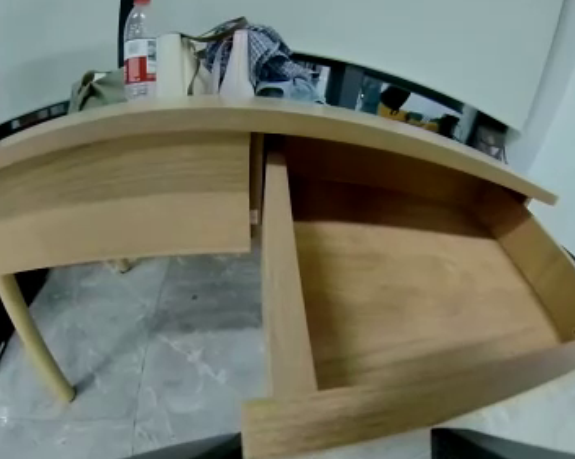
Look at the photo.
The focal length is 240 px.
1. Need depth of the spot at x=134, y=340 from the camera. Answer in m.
Around 0.487 m.
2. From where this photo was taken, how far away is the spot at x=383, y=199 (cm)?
That's 30.5 cm.
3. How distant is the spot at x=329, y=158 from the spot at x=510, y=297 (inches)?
Best guess: 10.6 in.
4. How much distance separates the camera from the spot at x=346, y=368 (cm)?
13.3 cm from the camera.
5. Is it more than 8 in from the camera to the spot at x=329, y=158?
Yes
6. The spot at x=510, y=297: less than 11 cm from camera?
No
